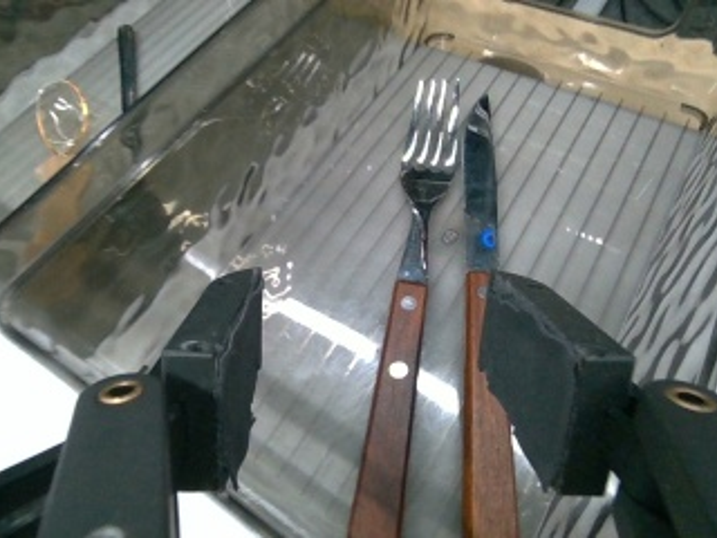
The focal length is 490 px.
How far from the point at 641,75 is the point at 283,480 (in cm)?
24.5

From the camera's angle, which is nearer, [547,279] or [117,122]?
[117,122]

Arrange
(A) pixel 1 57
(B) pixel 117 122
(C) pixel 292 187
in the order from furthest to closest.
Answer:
(A) pixel 1 57 → (C) pixel 292 187 → (B) pixel 117 122

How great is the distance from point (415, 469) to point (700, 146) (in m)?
0.199

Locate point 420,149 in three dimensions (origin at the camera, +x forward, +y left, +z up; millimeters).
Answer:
(240, -30, 58)

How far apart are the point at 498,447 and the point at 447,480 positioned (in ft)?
0.071

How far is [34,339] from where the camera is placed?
0.118 meters

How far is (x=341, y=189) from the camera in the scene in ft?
0.750

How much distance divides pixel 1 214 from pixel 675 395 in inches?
10.96

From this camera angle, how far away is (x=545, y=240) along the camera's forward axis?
0.696ft

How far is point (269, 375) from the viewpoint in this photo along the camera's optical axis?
0.611 feet

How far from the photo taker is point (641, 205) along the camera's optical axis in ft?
0.722

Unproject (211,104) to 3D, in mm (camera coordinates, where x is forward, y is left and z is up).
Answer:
(183, 56, 63)

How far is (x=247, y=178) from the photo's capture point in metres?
0.216

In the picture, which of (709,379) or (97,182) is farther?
(97,182)

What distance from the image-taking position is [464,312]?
7.73 inches

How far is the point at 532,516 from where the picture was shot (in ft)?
0.530

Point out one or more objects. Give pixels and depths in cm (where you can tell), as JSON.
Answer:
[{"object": "bin", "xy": [128, 279]}, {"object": "wood-handled fork", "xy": [406, 326], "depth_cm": 18.8}]
